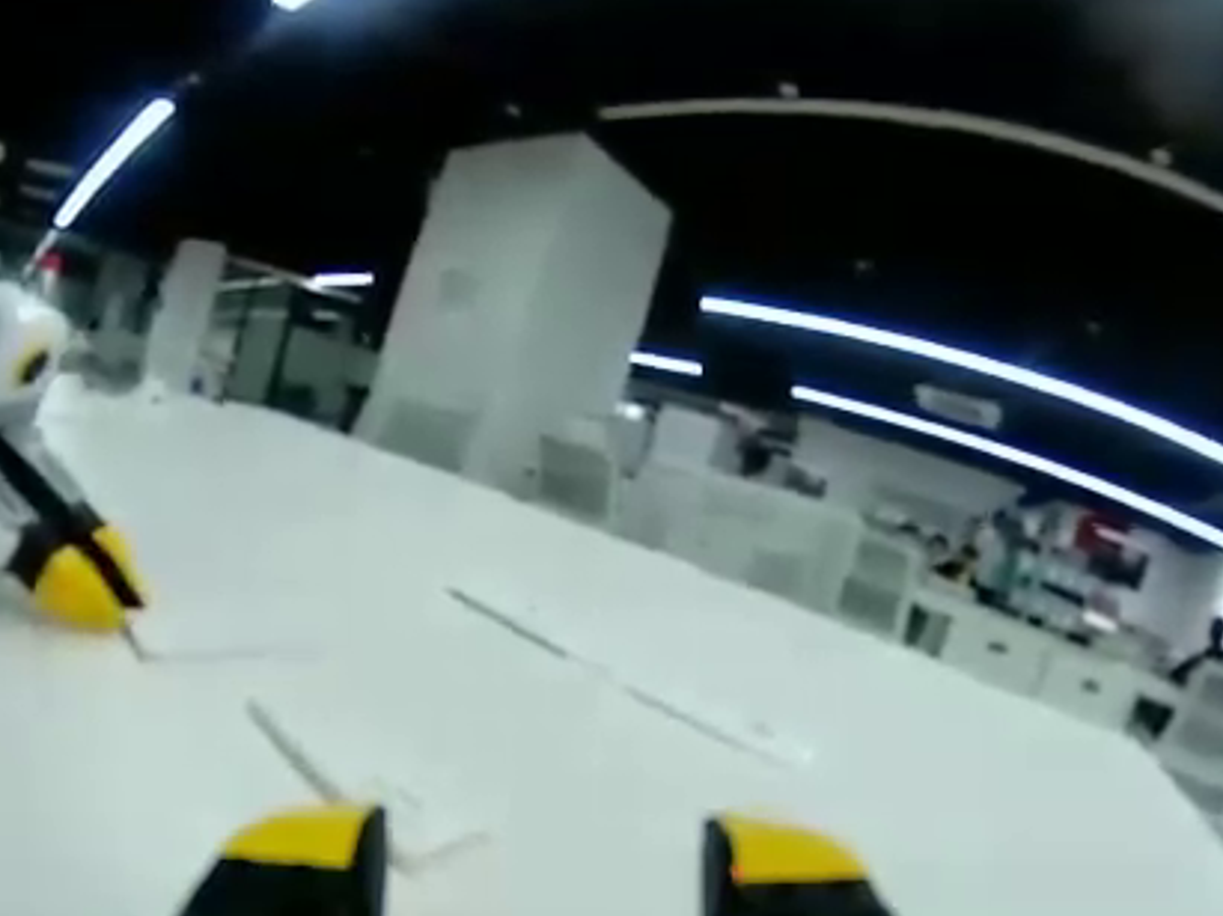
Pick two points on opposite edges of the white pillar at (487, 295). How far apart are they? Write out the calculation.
Physical span ≈ 138.4 cm
Opposite edges: (407, 269), (634, 342)
Span in the image = √((634 - 407)² + (342 - 269)²) = 238 px
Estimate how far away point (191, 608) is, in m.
0.282
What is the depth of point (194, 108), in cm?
300.5
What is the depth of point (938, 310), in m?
3.548
